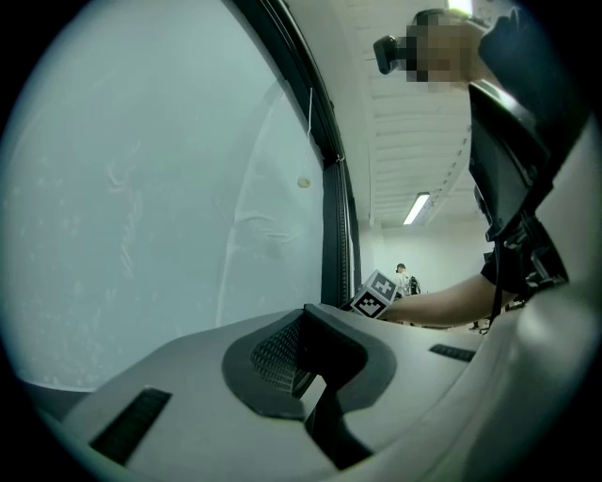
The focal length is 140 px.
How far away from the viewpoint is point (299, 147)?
386 millimetres

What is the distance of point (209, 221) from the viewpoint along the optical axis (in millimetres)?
132

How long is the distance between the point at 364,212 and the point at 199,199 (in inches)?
112.94

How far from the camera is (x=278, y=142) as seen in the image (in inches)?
10.73

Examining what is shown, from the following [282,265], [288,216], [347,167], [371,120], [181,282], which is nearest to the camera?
[181,282]

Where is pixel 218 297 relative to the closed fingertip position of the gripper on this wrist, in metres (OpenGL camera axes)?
(-0.097, -0.008, -0.023)

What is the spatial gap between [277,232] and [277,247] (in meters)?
0.026

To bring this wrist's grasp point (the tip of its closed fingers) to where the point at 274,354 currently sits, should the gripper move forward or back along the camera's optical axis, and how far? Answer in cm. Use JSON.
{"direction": "back", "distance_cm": 4.1}

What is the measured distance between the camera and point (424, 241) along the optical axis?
269.6 cm

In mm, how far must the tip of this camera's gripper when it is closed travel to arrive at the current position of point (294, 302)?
204

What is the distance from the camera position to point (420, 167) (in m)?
1.698

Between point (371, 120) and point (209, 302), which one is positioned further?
point (371, 120)

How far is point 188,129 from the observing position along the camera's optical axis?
0.328 ft

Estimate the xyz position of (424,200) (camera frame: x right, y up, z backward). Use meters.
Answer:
(2.278, 0.745, -2.108)

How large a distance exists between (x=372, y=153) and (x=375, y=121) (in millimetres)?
397

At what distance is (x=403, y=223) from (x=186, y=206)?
11.964 ft

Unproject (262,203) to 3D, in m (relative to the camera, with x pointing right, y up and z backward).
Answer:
(-0.063, 0.060, -0.220)

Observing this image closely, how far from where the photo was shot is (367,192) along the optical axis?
215.3 centimetres

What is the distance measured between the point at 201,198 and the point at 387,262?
127.19 inches

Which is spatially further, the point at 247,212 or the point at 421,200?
the point at 421,200

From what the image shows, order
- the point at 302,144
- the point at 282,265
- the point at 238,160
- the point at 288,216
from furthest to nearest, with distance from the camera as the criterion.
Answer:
the point at 302,144 > the point at 288,216 > the point at 282,265 > the point at 238,160

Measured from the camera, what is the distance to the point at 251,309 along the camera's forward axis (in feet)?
0.579

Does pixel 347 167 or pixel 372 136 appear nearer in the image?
pixel 372 136

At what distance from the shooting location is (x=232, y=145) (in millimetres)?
159

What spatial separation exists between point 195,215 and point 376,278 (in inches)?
13.41

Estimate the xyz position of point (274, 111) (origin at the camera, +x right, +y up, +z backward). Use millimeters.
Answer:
(-65, 298, -256)

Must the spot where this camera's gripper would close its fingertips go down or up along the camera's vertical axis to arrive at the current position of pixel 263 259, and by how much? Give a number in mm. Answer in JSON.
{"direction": "up", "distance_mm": 25}
